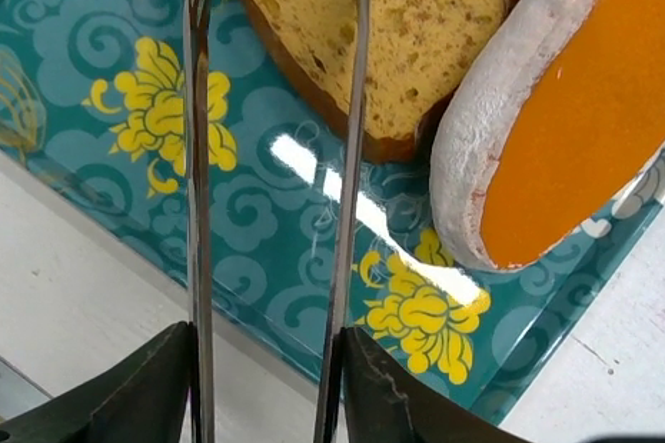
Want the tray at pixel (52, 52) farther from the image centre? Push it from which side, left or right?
right
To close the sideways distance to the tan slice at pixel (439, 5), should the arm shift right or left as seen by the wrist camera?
right
